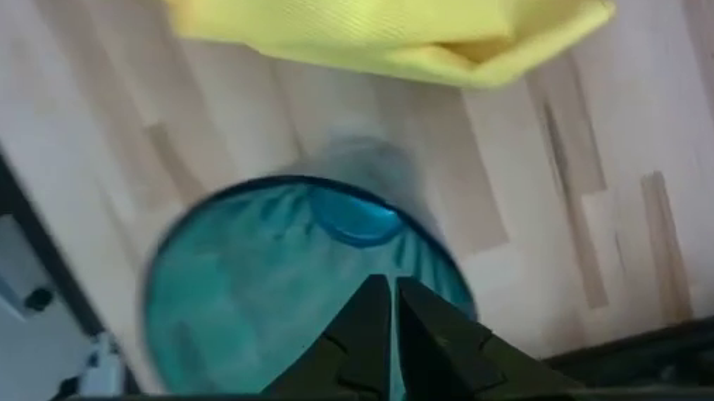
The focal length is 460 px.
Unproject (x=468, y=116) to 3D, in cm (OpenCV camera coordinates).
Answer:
(5.9, -4.5, 24.6)

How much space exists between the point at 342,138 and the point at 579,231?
0.143 metres

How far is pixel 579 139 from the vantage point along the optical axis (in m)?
0.242

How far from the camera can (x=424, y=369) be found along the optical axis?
81mm

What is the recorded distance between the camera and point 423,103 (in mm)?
248

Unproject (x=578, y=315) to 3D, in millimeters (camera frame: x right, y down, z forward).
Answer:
(132, 69, 269)

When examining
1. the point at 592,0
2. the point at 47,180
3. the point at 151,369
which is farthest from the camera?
the point at 151,369

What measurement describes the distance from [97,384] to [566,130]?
34.2 centimetres

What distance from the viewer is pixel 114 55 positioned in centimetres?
26.2

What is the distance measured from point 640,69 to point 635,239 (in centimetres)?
9.1

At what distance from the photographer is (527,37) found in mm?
209

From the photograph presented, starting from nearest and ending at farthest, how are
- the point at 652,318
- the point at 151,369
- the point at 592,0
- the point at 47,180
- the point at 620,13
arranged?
the point at 592,0 → the point at 620,13 → the point at 652,318 → the point at 47,180 → the point at 151,369

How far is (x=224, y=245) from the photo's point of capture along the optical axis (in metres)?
0.284

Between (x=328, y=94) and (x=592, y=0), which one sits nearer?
(x=592, y=0)

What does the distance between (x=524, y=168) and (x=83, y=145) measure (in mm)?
260

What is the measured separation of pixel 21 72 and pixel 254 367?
9.12 inches

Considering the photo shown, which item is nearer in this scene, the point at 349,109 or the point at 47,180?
the point at 349,109

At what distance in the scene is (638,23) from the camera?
0.224m

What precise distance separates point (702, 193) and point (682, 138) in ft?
0.108

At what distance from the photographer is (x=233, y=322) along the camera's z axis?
0.299 meters

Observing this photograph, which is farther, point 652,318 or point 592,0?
point 652,318

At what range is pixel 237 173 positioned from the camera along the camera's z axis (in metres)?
0.271

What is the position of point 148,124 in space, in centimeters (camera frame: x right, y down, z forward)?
(-12.3, -4.5, 27.1)
